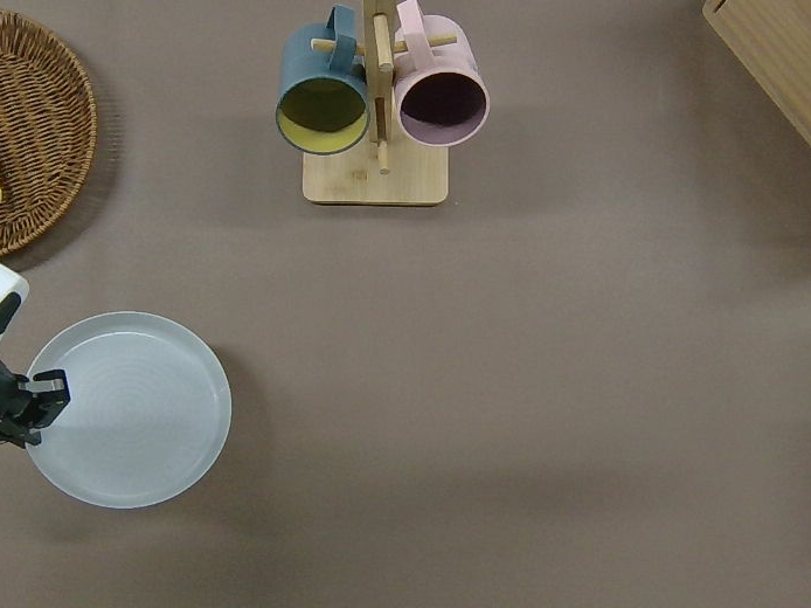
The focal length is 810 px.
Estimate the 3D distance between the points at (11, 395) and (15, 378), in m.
0.02
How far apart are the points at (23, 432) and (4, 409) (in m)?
0.09
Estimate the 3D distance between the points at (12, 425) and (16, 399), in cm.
3.8
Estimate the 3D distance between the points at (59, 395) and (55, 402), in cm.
0.8
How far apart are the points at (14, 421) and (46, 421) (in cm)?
4.0
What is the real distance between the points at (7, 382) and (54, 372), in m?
0.06
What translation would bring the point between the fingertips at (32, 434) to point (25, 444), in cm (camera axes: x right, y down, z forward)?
0.1, 0.6, -1.6
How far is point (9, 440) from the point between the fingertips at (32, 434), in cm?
3.8
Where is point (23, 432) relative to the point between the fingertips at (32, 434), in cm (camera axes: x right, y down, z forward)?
1.4, -1.0, -4.5
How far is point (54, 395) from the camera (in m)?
0.64
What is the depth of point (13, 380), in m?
0.60
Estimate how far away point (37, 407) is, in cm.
66.8
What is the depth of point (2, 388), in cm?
58.1
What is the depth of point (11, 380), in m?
0.59
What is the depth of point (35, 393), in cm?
62.8
